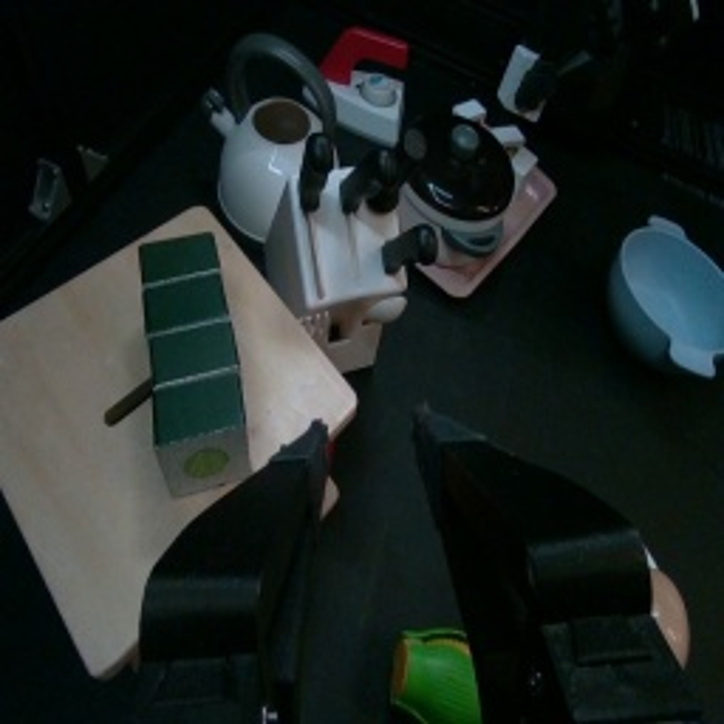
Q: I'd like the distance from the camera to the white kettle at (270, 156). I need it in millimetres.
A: Around 398 millimetres.
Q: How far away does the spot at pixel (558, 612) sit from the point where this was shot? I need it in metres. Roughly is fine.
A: Somewhere near 0.06 metres.
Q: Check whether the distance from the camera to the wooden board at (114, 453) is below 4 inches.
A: no
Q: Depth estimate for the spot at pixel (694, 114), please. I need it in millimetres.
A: The depth is 678 millimetres.
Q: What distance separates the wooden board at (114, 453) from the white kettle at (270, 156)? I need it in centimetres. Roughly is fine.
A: About 24 centimetres.
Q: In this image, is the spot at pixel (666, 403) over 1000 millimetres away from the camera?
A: no
